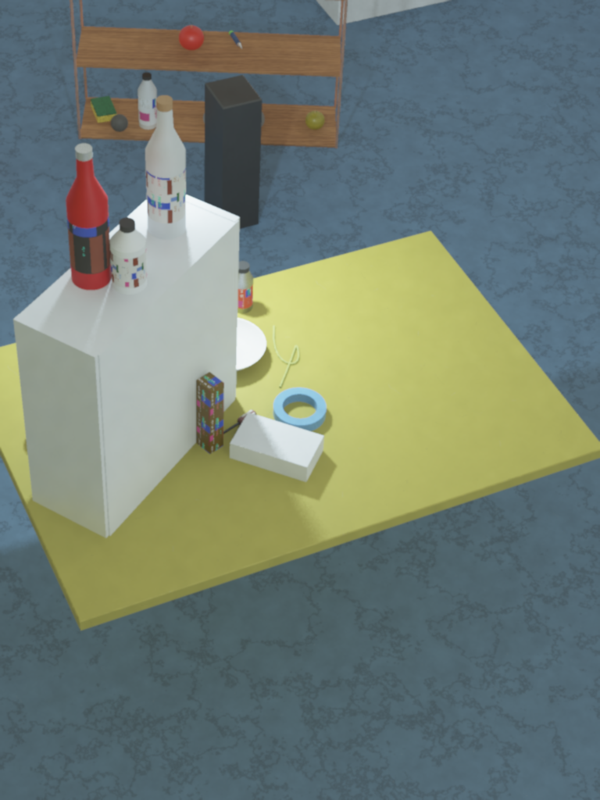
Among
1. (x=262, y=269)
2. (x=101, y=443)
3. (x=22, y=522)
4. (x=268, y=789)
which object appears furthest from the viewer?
(x=262, y=269)

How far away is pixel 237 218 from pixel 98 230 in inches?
14.30

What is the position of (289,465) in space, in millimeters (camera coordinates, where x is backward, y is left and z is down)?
(-3488, 22, 136)

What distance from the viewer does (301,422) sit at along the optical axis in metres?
3.595

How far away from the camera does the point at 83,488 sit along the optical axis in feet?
10.844

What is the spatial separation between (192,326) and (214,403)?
202 millimetres

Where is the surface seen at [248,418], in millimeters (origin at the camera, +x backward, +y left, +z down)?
(-3565, 109, 39)

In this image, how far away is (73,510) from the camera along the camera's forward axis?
3375 mm

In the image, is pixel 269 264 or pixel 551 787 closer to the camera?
pixel 551 787

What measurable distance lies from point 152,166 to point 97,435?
0.520 meters

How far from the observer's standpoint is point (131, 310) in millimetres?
3113

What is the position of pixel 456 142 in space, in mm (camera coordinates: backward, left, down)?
(-5467, -513, -843)

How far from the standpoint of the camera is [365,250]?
405.0cm

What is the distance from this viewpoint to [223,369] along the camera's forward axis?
3.543m

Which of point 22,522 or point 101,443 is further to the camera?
point 22,522

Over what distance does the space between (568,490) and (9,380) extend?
1.549m

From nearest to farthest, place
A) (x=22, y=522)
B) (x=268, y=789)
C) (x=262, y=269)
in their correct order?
(x=268, y=789), (x=22, y=522), (x=262, y=269)

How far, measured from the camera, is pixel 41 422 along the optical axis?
3241mm

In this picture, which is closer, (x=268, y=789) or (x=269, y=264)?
(x=268, y=789)

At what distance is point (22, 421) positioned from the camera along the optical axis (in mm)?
3595

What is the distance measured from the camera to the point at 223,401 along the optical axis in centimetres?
347.1

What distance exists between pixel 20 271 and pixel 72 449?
178.8 cm

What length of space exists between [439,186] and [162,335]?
7.432 ft
